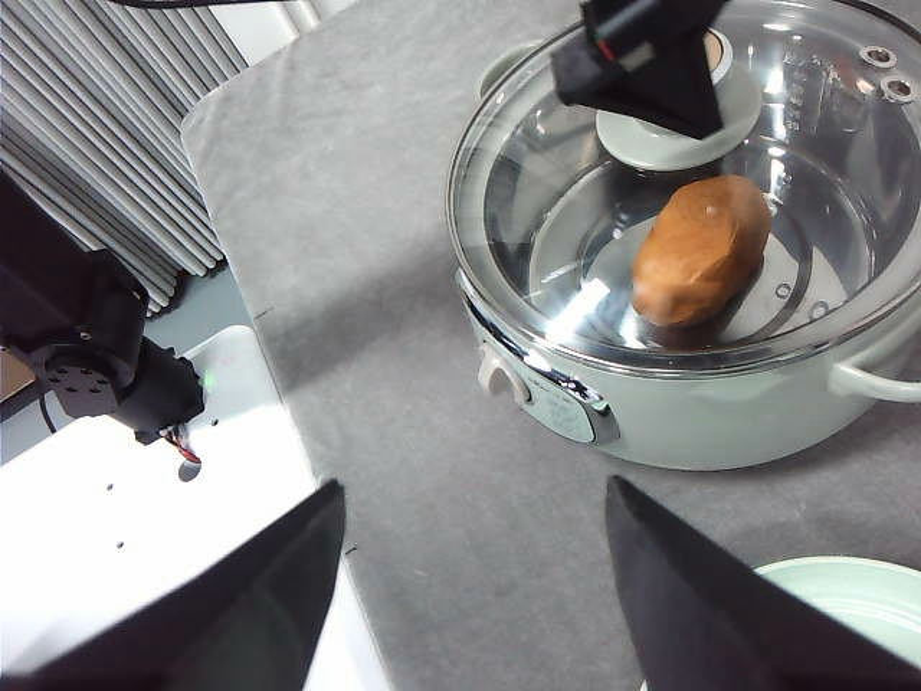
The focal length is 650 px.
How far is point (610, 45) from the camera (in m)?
0.239
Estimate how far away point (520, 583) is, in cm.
37.6
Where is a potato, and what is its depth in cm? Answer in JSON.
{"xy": [698, 258], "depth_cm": 32.7}
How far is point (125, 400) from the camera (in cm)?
45.8
